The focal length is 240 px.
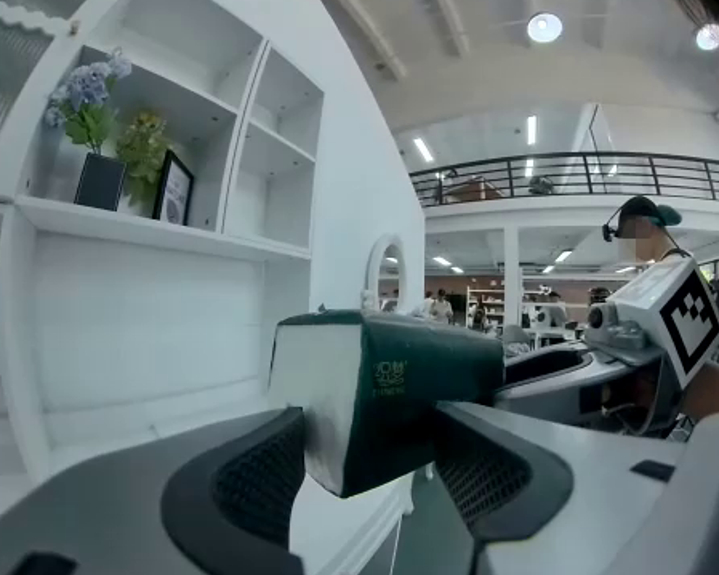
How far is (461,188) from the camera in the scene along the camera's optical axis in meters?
4.234

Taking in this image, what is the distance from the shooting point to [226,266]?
743 millimetres

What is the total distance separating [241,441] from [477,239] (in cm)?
514.8

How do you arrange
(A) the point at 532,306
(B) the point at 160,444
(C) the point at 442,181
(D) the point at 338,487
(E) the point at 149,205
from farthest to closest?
(C) the point at 442,181, (A) the point at 532,306, (E) the point at 149,205, (D) the point at 338,487, (B) the point at 160,444

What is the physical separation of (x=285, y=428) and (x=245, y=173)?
907 millimetres

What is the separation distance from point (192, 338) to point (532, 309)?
4.708m

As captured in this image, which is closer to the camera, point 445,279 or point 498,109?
point 498,109

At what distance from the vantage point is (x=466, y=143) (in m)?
5.071

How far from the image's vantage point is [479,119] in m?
4.591

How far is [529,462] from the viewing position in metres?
0.057

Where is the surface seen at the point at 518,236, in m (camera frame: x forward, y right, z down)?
(3.547, 2.622, -0.860)

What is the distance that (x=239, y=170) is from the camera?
0.753 meters

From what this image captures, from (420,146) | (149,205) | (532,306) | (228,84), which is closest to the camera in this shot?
(149,205)

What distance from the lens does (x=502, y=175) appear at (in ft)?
12.843

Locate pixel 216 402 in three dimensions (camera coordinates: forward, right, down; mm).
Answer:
(685, -470, 379)

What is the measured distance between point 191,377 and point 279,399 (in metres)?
0.727

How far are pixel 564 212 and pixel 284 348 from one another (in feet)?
15.312

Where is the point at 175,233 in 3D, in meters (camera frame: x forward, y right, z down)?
(0.423, -0.378, -0.113)

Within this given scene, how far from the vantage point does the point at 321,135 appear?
754 millimetres

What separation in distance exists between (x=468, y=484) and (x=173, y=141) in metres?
0.916

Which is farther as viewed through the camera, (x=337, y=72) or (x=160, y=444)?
(x=337, y=72)

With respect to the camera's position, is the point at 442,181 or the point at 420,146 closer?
the point at 442,181

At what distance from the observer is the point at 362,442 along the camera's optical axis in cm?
9.5
